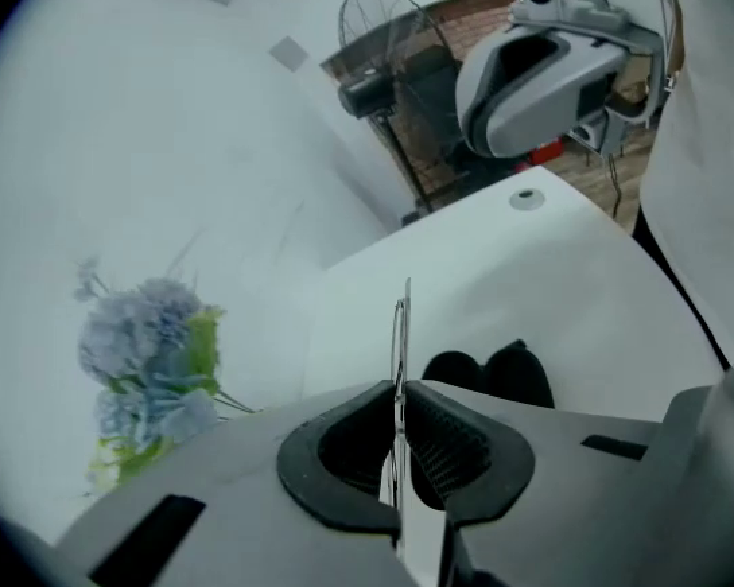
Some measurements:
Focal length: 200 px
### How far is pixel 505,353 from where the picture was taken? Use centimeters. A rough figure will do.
17 cm

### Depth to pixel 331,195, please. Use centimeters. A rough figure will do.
69 cm

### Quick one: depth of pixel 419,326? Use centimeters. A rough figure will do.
28 cm

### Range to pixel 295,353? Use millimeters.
377 mm

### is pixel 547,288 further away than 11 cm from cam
yep

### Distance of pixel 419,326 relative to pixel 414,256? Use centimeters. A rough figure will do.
14 cm

